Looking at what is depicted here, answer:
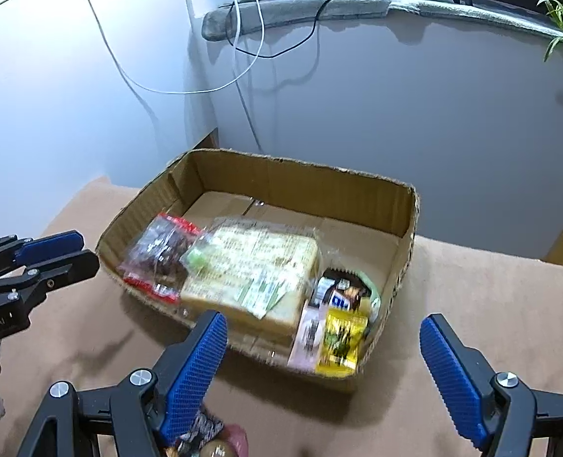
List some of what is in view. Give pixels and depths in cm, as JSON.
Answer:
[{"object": "box", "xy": [294, 191], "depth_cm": 30.6}]

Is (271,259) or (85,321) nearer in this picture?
(271,259)

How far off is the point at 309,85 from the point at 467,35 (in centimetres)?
34.9

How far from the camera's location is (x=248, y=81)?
676mm

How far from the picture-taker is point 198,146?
79.3 cm

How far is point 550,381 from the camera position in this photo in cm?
14.9

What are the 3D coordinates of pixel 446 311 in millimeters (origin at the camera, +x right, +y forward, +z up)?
(135, 221, -69)

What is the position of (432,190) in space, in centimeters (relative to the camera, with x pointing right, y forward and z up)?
(35.0, 65.6, 9.1)

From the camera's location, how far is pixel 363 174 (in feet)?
0.839

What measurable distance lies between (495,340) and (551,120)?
514mm

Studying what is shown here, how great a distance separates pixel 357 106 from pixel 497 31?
339mm

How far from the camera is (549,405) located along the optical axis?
0.048 m

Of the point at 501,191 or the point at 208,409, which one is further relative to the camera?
the point at 501,191

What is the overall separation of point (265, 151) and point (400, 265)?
659 mm

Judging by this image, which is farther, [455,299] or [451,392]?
[455,299]

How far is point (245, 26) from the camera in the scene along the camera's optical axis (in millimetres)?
558

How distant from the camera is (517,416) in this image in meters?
0.047

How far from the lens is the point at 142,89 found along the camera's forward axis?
556 millimetres
